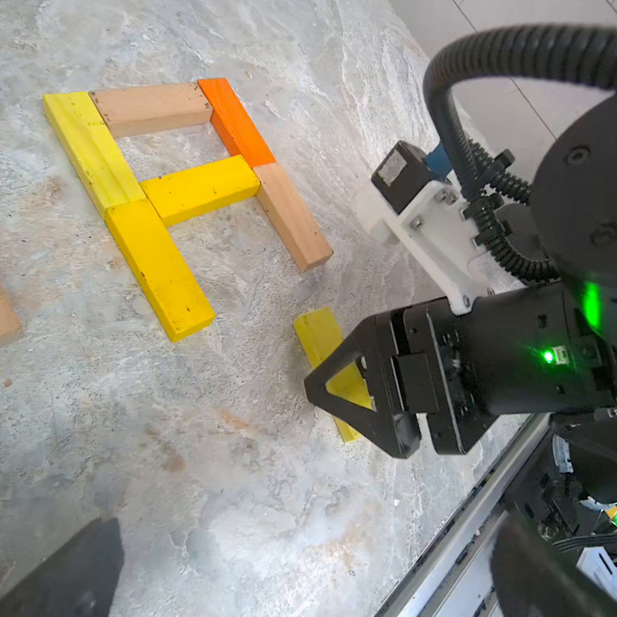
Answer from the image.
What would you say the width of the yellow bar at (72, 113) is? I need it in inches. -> 1.2 inches
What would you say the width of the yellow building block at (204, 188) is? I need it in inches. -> 1.3 inches
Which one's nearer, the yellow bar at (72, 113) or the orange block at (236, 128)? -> the yellow bar
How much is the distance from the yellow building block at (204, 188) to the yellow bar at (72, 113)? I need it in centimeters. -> 9.5 centimeters
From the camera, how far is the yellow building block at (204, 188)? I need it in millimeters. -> 296 millimeters
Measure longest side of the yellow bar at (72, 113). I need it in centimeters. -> 8.6 centimeters
